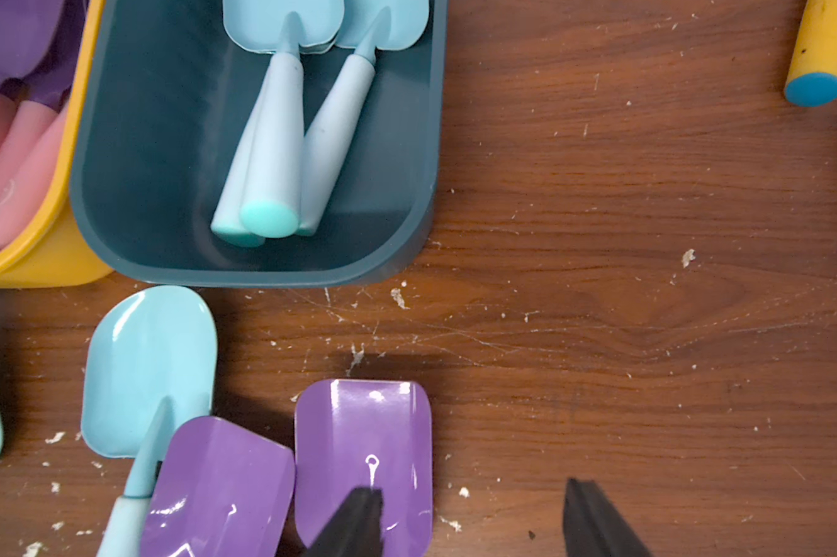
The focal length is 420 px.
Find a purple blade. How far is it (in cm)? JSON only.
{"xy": [364, 432], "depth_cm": 21.1}
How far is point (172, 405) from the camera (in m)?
0.228
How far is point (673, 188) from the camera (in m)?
0.248
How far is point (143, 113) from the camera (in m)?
0.220
